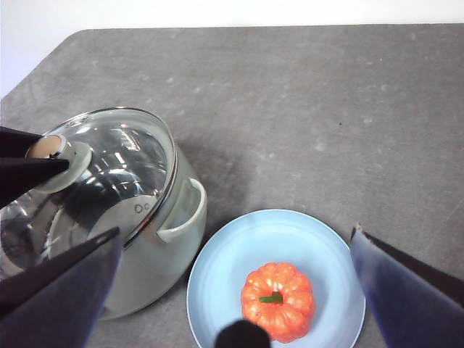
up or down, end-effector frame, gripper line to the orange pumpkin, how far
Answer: 16.5 centimetres down
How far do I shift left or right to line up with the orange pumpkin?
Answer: 4.1 centimetres to the right
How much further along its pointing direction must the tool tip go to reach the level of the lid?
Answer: 33.3 centimetres
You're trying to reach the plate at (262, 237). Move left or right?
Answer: right
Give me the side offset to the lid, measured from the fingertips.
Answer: 17.8 centimetres to the left
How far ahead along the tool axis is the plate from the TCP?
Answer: 25.6 centimetres
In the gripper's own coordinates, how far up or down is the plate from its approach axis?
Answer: 16.3 centimetres down
